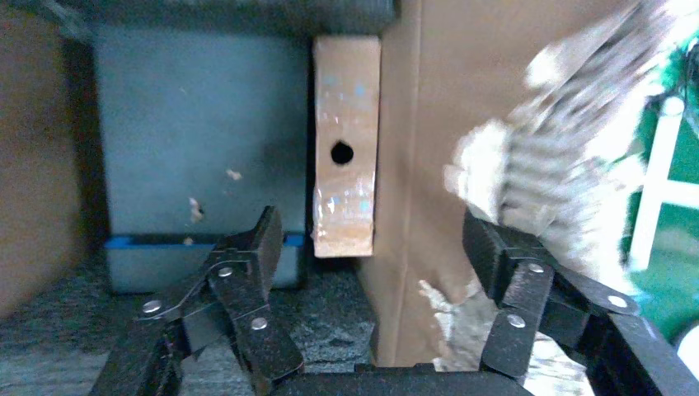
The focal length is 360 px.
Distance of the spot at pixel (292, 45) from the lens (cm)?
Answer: 26.5 cm
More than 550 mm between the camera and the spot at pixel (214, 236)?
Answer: No
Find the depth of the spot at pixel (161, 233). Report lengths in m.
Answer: 0.284 m
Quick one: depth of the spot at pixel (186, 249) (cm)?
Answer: 28.6 cm
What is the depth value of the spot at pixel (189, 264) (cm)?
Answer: 28.7 cm
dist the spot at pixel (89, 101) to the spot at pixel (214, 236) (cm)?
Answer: 13.2 cm
